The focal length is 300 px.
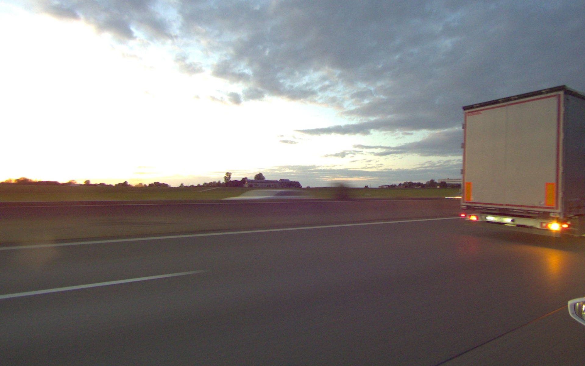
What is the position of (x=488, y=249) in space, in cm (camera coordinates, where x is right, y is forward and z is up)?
(473, 732, -151)

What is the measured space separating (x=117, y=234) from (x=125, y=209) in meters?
0.68

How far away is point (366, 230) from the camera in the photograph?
9989mm

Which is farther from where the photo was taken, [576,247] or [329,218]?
[329,218]

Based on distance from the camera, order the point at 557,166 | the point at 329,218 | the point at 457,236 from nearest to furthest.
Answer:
the point at 557,166, the point at 457,236, the point at 329,218

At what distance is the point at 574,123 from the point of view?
25.5 ft

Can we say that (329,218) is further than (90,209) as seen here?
Yes

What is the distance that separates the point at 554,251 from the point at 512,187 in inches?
66.8

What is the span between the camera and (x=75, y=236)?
7.63 m

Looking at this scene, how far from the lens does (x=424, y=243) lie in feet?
26.5

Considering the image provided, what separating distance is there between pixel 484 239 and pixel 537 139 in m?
2.99

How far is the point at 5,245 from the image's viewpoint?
6808 millimetres

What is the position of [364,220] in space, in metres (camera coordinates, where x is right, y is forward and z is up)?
(2.92, 12.52, -1.44)

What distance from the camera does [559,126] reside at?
6.74 metres

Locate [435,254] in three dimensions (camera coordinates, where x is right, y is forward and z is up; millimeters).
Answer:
(3114, 6617, -1476)

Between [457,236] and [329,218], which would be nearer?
[457,236]

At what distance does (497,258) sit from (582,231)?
4.02 m

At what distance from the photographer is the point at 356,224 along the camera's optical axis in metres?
11.4

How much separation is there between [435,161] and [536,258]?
334 cm

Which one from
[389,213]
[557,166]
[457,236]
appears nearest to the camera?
[557,166]

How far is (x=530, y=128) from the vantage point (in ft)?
22.4

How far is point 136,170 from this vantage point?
1068 inches

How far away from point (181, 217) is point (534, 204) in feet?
30.1
